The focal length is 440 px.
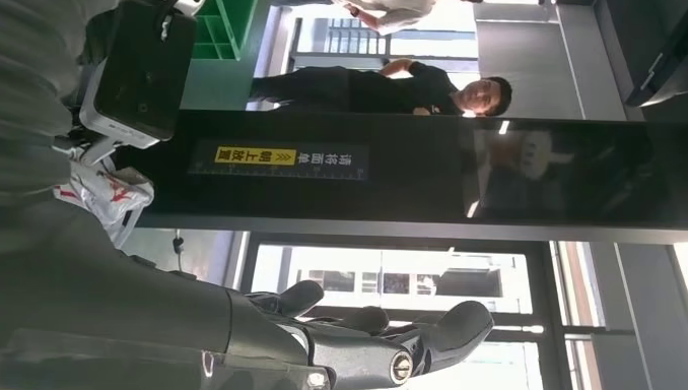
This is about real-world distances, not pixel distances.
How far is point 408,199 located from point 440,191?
3.7cm

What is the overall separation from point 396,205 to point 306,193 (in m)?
0.098

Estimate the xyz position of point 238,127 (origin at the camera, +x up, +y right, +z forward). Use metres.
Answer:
(0.080, -0.124, 0.532)

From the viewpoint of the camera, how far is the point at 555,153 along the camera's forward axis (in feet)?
1.574

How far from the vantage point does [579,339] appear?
239.4 centimetres

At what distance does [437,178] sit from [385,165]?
0.199ft

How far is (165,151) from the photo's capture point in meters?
0.522

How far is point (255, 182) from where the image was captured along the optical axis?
1.611ft

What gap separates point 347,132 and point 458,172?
136 mm

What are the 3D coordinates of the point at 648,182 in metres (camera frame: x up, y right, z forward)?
(0.014, 0.331, 0.452)

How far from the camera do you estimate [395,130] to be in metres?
0.514

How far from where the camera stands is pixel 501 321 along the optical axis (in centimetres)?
257.9

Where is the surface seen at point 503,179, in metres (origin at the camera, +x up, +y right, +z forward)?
(0.017, 0.177, 0.474)

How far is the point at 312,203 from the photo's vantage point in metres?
0.472

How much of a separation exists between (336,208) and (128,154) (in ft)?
0.844

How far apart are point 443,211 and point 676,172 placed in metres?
0.260

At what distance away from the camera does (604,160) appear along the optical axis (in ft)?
1.538

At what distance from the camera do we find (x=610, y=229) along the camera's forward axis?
0.440 metres
